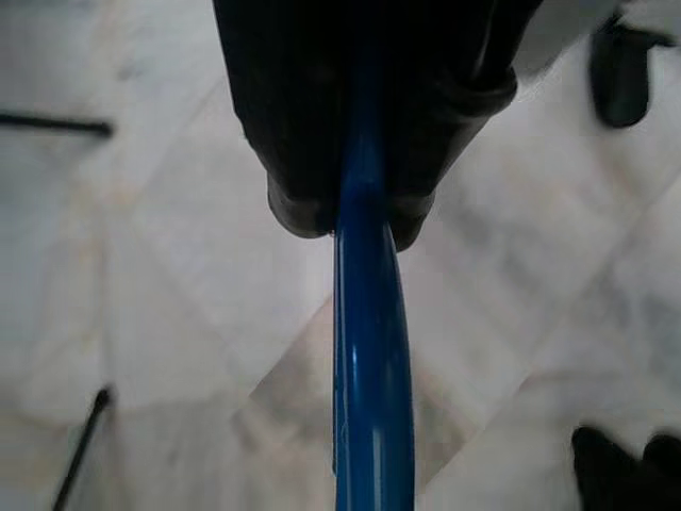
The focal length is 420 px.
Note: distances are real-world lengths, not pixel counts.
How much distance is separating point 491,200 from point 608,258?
16.9cm

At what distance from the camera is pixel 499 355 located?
0.54 metres

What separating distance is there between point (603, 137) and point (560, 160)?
6.2 cm

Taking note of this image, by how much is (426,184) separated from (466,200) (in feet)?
1.63

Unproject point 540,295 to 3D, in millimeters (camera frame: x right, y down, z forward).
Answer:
(256, 42, 543)

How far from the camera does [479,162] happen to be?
1.773ft

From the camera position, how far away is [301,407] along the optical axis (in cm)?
56.0

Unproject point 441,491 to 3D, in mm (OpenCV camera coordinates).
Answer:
(131, 295, 546)

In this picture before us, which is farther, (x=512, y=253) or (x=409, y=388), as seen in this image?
(x=512, y=253)

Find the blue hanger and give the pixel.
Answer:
(368, 350)

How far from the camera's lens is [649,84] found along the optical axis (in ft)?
1.73

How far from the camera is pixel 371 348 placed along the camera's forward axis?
6.0 cm

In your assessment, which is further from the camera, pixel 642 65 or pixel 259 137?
pixel 642 65

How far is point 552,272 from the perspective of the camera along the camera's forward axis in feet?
1.78

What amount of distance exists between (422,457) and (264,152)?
0.56 m

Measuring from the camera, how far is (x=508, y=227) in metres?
0.54

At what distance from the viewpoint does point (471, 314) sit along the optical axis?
542mm
